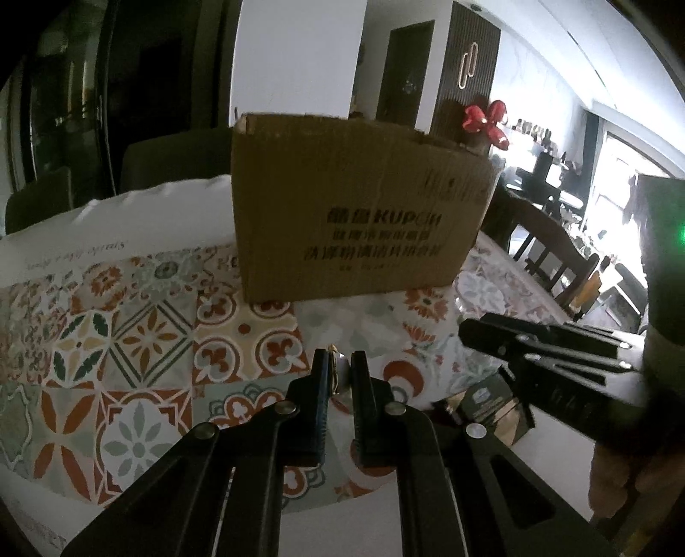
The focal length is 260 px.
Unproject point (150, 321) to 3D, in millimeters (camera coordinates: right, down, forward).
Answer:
(-175, 28, 197)

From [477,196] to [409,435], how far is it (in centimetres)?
21.9

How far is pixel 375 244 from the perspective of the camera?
218 mm

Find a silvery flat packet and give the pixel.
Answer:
[341, 367]

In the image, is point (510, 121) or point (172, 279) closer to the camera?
point (172, 279)

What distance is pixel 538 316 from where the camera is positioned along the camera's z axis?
0.28 meters

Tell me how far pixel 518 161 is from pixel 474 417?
11.538 ft

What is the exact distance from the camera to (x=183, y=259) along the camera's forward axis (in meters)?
0.27

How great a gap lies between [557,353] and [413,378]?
12.2 centimetres

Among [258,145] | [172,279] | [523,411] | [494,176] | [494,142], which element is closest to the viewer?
[258,145]

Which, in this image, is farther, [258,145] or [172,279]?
[172,279]

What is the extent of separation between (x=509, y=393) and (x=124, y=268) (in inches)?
16.79

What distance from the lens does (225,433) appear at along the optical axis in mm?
63

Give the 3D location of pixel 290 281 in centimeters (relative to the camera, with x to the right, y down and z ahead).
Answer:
(-4.1, -0.8, 22.3)

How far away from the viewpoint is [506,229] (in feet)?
1.82

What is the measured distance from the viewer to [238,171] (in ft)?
0.48

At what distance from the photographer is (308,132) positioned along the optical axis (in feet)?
0.47

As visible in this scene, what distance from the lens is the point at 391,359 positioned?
20.7 centimetres
